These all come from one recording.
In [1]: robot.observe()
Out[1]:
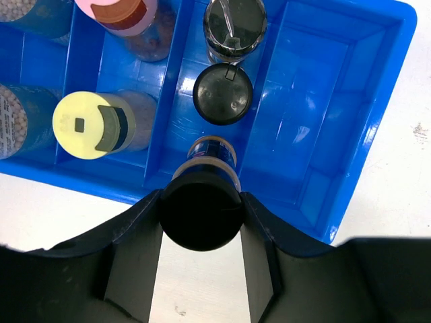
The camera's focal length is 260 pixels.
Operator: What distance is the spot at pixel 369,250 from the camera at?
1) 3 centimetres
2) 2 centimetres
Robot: 1
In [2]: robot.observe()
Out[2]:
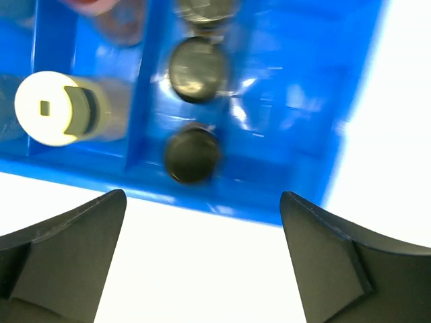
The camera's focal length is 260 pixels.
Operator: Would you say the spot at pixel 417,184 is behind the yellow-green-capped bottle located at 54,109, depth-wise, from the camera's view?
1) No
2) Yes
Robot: 2
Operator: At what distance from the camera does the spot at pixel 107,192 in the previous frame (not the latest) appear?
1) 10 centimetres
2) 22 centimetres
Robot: 2
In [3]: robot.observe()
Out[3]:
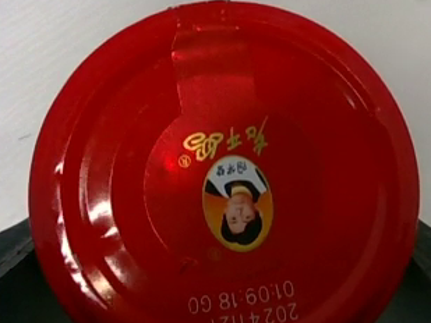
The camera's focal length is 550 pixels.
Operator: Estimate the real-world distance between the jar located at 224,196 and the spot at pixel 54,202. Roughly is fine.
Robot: 3 centimetres.
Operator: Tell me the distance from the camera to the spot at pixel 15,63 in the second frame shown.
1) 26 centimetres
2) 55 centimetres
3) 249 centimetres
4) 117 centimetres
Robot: 1
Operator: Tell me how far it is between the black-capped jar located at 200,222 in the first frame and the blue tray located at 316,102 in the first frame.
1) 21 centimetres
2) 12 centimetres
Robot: 1
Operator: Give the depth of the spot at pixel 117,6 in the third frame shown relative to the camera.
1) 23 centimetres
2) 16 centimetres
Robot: 1
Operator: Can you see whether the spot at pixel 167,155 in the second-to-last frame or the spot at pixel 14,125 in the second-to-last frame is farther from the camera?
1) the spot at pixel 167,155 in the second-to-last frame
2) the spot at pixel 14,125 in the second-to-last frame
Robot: 2
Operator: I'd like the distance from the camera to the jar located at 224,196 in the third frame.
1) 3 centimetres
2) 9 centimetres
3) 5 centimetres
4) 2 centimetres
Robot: 2
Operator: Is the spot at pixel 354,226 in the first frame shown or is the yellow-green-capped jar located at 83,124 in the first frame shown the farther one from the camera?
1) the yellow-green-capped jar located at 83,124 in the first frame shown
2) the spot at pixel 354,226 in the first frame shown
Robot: 2
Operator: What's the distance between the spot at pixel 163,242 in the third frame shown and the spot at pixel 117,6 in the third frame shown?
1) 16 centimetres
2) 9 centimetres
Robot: 1
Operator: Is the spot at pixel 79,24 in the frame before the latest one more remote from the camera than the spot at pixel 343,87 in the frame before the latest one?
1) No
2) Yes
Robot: 2
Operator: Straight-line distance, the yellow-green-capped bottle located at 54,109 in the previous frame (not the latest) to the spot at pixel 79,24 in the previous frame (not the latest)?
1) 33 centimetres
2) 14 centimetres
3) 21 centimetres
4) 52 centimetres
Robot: 2
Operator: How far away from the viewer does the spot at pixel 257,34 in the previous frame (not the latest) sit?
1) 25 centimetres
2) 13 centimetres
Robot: 1
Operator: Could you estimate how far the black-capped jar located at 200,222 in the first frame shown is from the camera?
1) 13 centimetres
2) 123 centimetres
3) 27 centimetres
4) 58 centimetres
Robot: 1
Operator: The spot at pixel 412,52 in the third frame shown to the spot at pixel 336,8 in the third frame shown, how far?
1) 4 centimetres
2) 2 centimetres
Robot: 1
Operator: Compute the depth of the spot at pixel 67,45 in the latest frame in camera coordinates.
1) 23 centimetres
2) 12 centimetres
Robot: 1
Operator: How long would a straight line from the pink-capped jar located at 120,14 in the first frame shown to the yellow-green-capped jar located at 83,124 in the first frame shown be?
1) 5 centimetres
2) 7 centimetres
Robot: 2
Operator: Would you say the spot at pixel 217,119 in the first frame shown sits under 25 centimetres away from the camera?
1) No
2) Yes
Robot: 2
